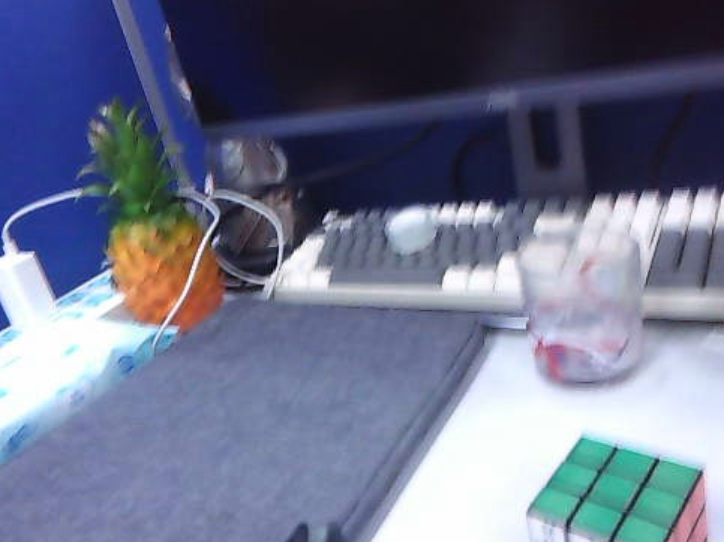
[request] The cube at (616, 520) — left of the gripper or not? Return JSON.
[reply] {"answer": false}
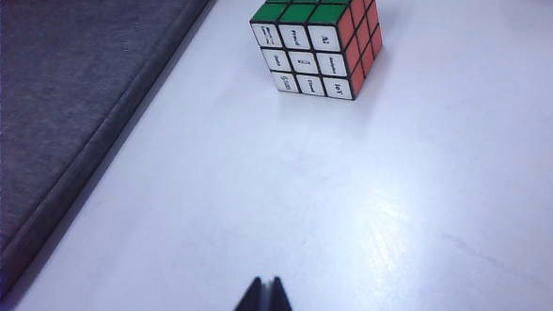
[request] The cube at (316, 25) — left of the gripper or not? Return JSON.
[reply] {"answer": false}
